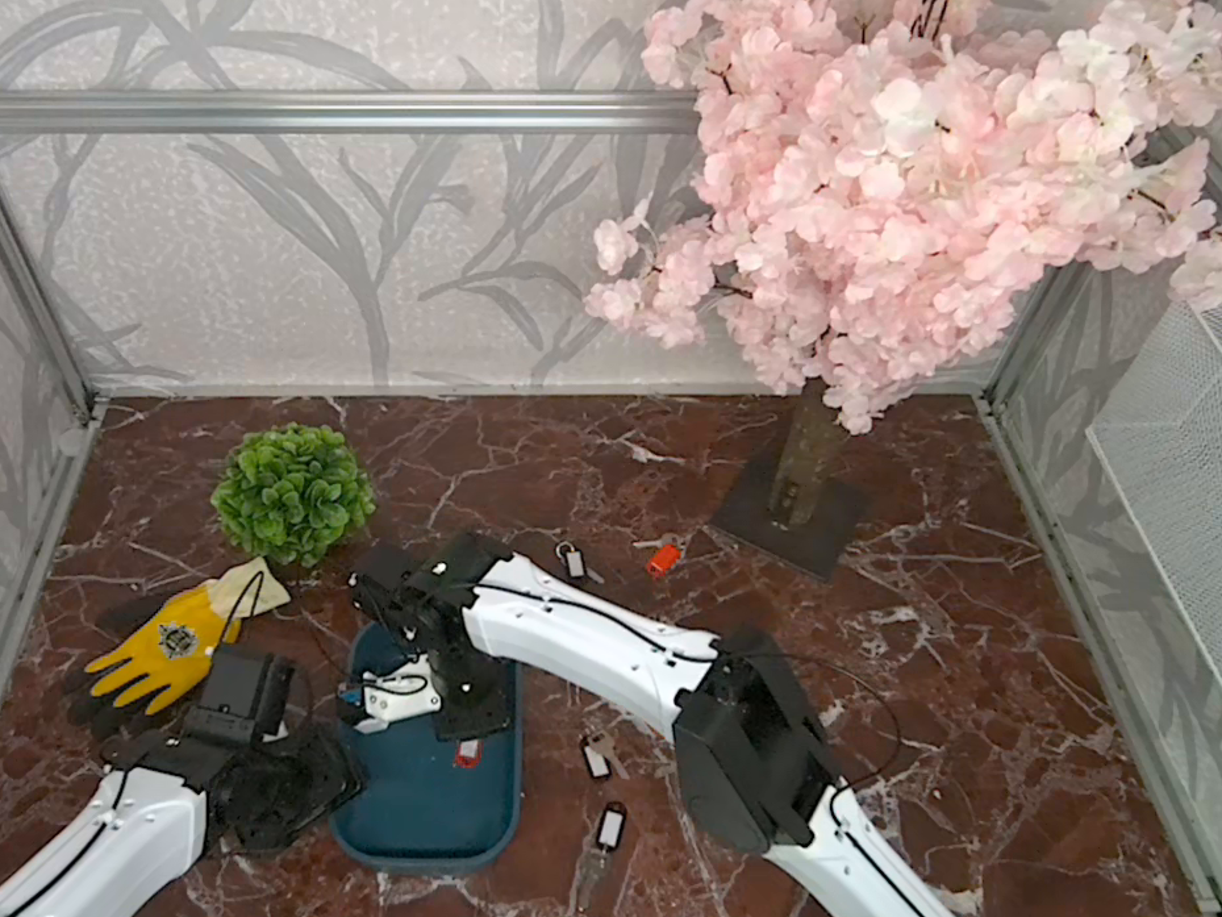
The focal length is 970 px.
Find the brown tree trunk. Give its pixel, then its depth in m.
(793, 496), 1.054 m
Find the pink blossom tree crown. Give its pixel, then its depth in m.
(863, 228), 0.670 m
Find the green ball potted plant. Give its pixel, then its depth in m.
(296, 494), 0.957 m
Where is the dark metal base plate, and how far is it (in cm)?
(821, 542), 108.4 cm
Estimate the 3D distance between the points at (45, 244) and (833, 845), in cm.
100.6
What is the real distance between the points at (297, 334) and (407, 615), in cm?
59.8
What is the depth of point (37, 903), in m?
0.485
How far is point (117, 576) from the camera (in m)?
1.056
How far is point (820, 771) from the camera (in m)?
0.634
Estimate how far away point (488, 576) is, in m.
0.705
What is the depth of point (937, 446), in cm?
118.1
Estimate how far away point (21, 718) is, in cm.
95.7
